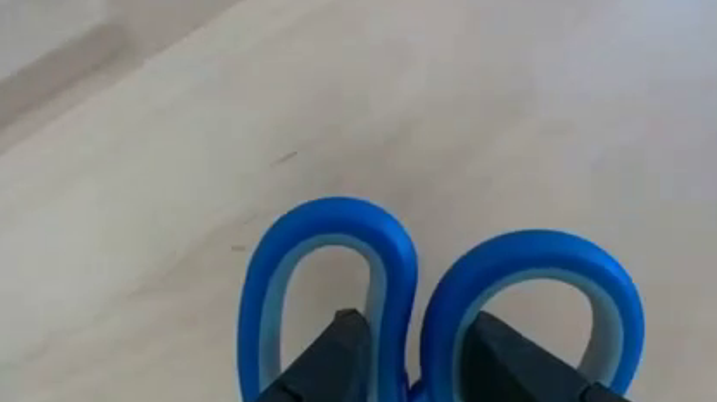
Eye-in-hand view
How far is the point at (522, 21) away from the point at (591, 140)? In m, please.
0.035 m
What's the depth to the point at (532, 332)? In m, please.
0.147 m
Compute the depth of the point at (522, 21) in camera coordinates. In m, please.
0.145 m
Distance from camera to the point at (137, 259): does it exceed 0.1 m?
yes
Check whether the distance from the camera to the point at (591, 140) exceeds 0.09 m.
yes
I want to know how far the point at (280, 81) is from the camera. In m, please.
0.140 m
